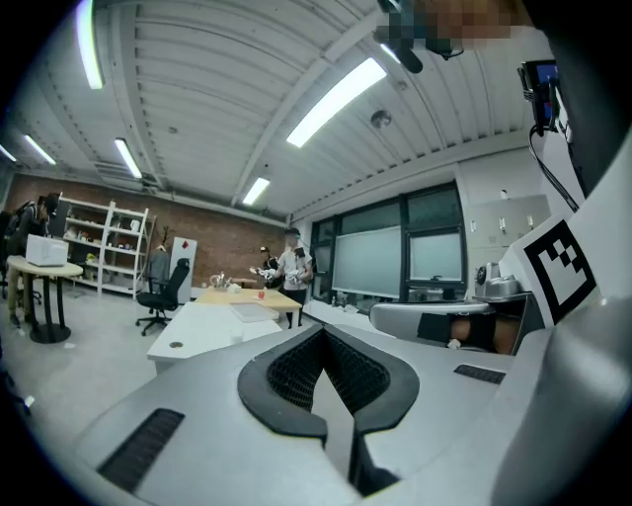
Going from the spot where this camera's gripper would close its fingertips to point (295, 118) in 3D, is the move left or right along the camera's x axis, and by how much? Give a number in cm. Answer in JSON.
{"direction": "left", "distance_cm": 30.9}

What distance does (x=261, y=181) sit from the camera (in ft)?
7.490

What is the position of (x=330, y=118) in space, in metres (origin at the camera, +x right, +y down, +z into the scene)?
(0.090, -1.258, 1.138)

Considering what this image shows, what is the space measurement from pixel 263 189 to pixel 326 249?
212.4cm

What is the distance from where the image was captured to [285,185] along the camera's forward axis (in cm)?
300.2

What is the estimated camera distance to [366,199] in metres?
2.742

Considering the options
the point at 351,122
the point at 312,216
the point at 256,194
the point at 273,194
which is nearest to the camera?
the point at 351,122

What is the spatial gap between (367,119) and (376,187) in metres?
1.214

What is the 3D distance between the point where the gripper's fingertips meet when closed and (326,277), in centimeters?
368.1

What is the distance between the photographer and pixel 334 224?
358.1 centimetres

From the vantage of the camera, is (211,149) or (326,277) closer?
(211,149)

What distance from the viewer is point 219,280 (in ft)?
5.180

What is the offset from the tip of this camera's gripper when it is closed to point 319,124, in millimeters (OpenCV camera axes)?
(-21, -1308, 1105)

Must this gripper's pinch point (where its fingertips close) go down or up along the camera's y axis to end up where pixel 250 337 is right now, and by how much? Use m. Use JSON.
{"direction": "down", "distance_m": 0.366}

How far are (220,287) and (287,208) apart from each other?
10.353ft

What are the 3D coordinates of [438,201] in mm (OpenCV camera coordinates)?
(1892, -800, 1966)

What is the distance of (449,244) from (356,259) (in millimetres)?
1700

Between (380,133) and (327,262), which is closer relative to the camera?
(380,133)

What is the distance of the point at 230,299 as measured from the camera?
1.272m

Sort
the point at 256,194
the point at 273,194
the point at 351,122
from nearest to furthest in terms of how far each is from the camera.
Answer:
the point at 351,122, the point at 256,194, the point at 273,194

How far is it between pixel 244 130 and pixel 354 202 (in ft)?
7.440

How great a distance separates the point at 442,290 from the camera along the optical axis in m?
1.708

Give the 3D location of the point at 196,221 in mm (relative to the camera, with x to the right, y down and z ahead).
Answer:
(-3294, -770, 3243)

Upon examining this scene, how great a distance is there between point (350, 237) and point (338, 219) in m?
0.625

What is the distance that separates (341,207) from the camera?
321.0 centimetres

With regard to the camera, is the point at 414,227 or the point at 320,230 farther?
the point at 320,230

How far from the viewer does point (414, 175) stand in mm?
1907
